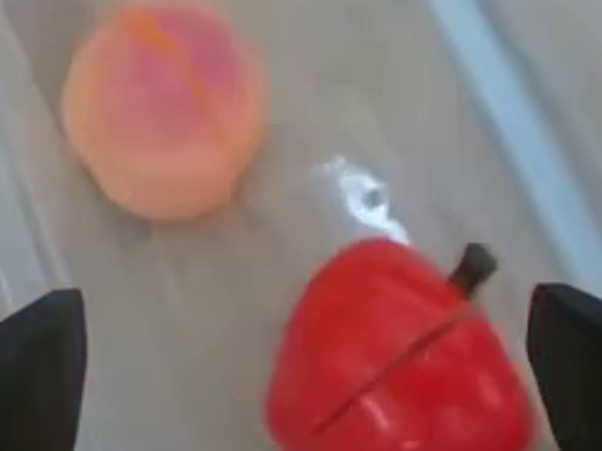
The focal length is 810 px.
Question: Would you mind estimating how wide the pale orange ball is?
Answer: 4.9cm

Question: Estimate the distance between the camera and the pale orange ball.
Answer: 18.9cm

